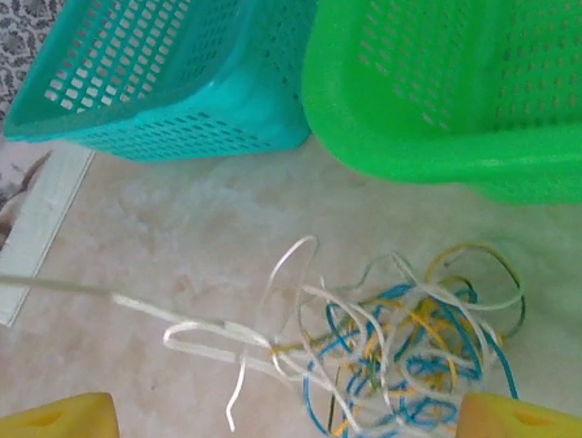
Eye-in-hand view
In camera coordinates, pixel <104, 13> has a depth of 45 cm.
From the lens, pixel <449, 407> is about 21 cm away.
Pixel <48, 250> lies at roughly 49 cm from the camera.
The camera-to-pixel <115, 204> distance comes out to 45 cm.
